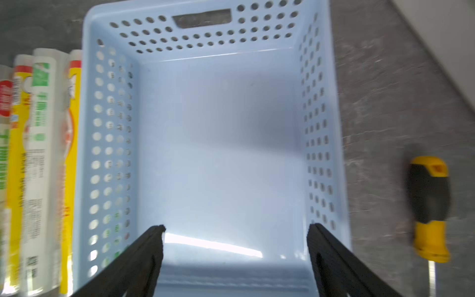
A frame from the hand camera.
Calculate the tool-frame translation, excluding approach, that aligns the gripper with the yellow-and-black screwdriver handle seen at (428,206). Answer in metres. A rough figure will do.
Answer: 0.22 to the right, then 0.05 down
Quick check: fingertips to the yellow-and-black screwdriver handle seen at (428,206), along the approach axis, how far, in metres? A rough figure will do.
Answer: 0.08
